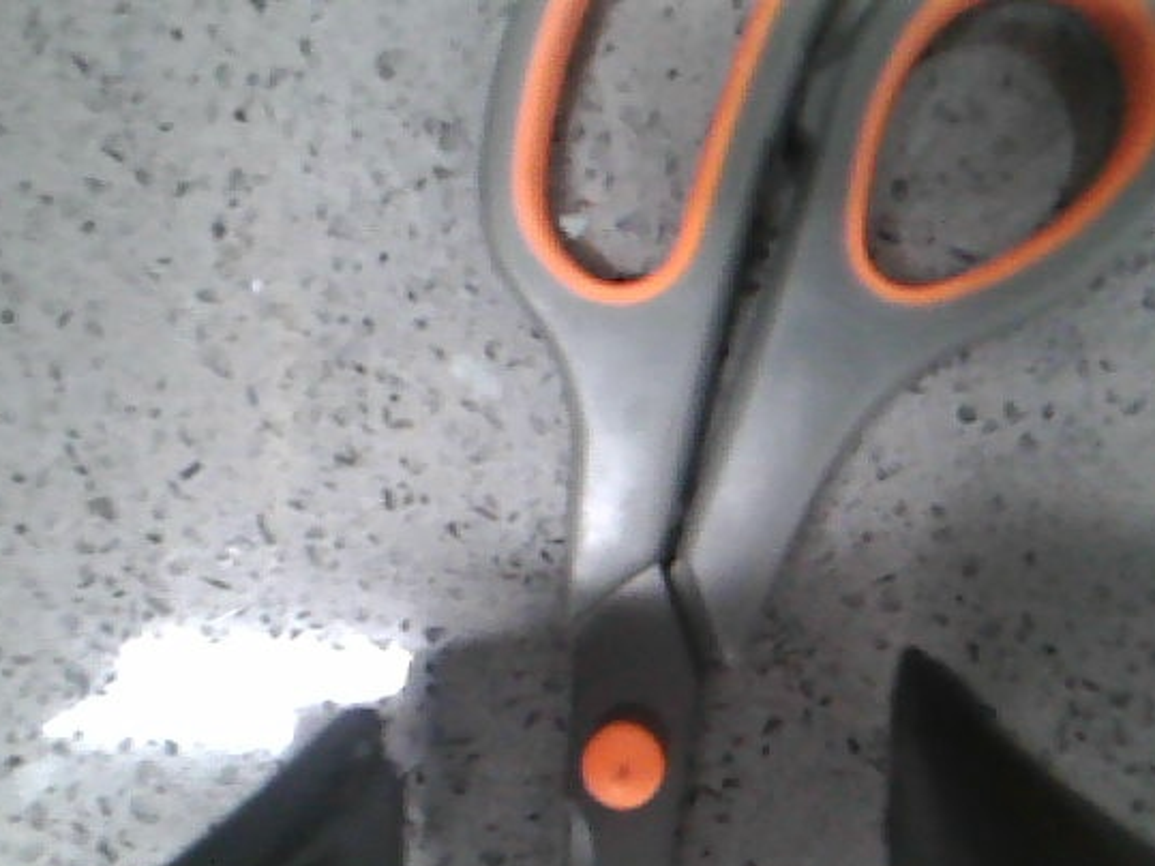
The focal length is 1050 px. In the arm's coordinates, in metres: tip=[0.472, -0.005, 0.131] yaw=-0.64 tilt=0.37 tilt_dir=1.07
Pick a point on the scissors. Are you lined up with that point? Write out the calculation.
Scissors: pixel (686, 524)
Where the gripper would land: (660, 757)
Gap right in the picture ≈ 0.004 m
Gap up in the picture ≈ 0.028 m
Picture right, in the arm's axes = (cos(yaw), sin(yaw)) = (cos(-0.64), sin(-0.64)) = (0.802, -0.597)
Picture up, in the arm's axes = (-sin(yaw), cos(yaw)) = (0.597, 0.802)
Move = gap right × picture right + gap up × picture up = 0.004 × (0.802, -0.597) + 0.028 × (0.597, 0.802) = (0.020, 0.020) m
Goal = tip + move = (0.472, -0.005) + (0.020, 0.020) = (0.492, 0.015) m
Length of the move = √(0.020² + 0.020²) = 0.028 m
Lined up (within 0.02 m)? 0.028 ≥ 0.02, so no
